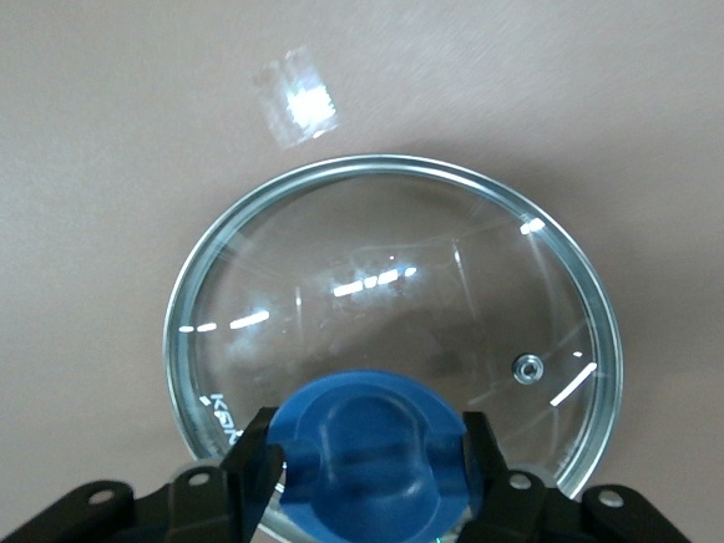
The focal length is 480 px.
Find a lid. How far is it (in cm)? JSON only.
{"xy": [414, 268], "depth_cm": 17.7}
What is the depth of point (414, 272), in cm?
17.7
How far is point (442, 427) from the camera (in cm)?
13.8
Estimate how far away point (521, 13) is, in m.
0.16
